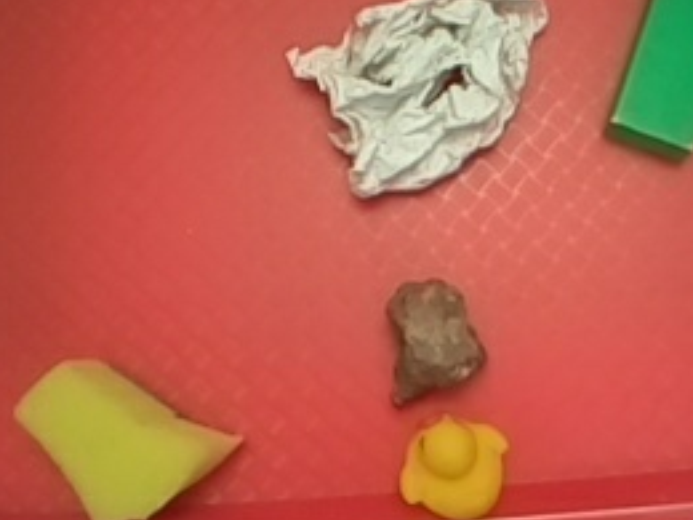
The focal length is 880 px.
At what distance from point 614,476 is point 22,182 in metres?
0.25

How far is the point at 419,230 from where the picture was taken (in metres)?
0.33

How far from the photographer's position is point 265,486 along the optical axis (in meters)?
0.33

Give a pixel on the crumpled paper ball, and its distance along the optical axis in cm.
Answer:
[425, 73], 33.0 cm

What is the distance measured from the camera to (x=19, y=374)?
34.6 centimetres

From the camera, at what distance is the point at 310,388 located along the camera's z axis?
1.079ft

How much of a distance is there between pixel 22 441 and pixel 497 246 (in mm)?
192

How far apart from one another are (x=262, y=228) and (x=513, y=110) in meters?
0.10

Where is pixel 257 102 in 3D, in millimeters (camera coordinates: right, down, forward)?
(-34, -60, 346)

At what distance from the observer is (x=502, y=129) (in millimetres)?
330

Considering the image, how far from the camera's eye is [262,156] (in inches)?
13.52

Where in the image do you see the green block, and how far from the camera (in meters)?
(678, 57), 0.317 meters

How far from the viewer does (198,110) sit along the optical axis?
34.9cm

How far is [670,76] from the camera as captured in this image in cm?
31.7

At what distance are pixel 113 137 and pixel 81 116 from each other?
0.02 meters

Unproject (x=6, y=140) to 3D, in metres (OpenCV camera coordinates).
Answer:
(-0.131, -0.046, 0.358)
